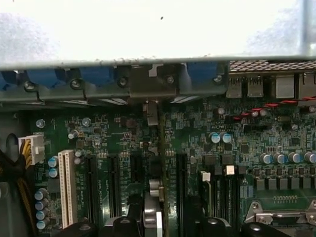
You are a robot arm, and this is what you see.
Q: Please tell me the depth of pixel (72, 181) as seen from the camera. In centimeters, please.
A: 20.1 centimetres
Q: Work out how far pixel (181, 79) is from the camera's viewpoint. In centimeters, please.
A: 10.1 centimetres
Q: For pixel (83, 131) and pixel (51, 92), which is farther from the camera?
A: pixel (83, 131)
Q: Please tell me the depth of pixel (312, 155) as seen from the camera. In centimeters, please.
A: 20.8 centimetres
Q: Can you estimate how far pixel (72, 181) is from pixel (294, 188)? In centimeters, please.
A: 19.6 centimetres
